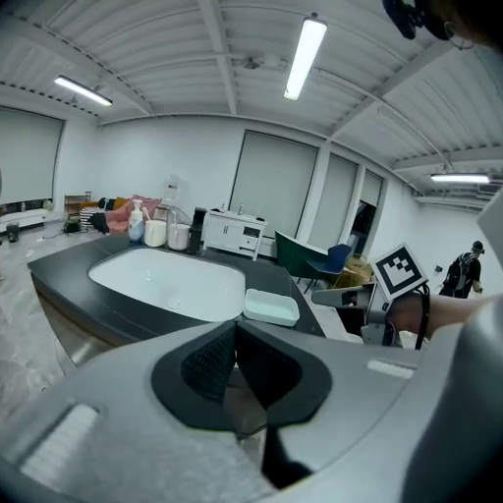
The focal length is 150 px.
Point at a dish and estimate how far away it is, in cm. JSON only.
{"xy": [271, 307], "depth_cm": 33.7}
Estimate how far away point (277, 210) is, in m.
3.073
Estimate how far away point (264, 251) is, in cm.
312.4
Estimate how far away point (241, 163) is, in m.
2.852
